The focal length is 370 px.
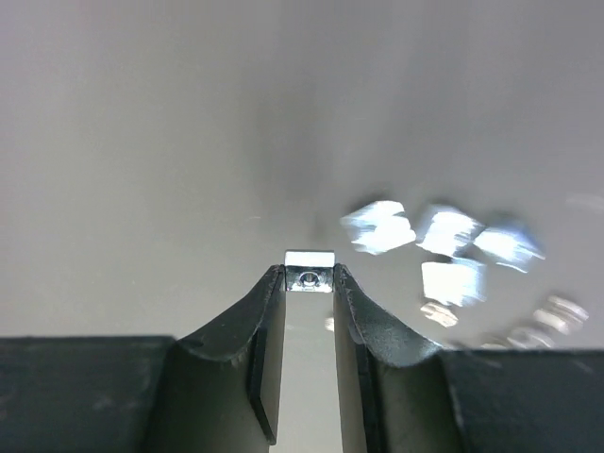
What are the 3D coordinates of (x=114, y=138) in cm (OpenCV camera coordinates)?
(-8.1, -3.8, 15.5)

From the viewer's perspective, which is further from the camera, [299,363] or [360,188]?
[299,363]

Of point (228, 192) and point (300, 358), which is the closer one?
point (228, 192)

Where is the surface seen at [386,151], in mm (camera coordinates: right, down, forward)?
(33, -31, 150)

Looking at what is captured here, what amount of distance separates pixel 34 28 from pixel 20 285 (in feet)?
0.41

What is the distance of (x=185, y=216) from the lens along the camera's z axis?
6.59 inches

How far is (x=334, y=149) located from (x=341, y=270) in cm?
5.0

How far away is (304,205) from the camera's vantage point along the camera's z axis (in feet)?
0.53

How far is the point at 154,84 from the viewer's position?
0.476ft

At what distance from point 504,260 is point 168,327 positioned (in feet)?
0.56

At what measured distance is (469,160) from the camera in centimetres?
15.0

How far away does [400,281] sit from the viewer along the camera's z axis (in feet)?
0.57

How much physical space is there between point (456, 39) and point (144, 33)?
116mm

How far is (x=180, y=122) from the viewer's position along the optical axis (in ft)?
0.49

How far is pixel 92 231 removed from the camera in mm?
173

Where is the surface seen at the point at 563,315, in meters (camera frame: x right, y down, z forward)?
(0.124, 0.043, 0.176)

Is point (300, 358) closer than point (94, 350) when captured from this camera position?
No

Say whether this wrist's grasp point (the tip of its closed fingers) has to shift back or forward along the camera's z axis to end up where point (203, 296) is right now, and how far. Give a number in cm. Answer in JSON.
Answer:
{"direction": "forward", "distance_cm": 3.5}

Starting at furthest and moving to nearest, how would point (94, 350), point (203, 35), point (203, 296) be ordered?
point (203, 296), point (203, 35), point (94, 350)

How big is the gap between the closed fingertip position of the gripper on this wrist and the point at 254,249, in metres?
0.04

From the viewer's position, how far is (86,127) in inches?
6.05

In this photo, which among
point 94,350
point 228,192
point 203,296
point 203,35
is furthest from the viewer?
point 203,296

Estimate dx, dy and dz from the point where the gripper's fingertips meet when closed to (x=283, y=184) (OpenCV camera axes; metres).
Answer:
(-0.011, -0.037, 0.009)

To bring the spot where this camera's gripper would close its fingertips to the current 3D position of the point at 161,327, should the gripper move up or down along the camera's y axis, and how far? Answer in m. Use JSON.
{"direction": "down", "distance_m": 0.034}

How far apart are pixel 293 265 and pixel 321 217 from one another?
3.1cm

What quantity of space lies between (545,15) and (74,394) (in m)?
0.17

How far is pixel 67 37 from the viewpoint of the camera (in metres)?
0.14
